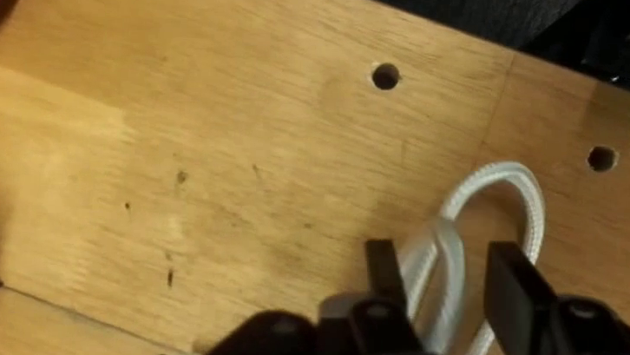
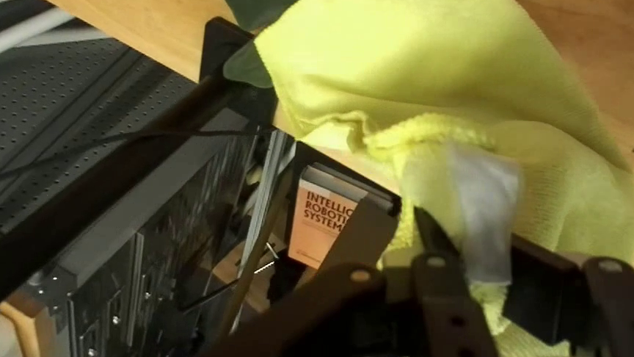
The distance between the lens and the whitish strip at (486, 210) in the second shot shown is 144 mm.
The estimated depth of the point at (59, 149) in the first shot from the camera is 237 mm.
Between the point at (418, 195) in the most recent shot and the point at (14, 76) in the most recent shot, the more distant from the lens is the point at (14, 76) in the most recent shot.
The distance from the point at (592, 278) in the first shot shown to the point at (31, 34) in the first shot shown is 221 mm.
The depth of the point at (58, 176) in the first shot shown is 238 mm.
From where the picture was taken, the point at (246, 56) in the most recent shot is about 401 mm away.
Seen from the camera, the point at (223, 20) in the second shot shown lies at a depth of 445 mm.
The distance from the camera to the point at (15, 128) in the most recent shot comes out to 1098 mm.
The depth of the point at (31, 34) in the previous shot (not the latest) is 237 mm.
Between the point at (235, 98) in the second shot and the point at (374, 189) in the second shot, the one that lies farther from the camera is the point at (374, 189) in the second shot.
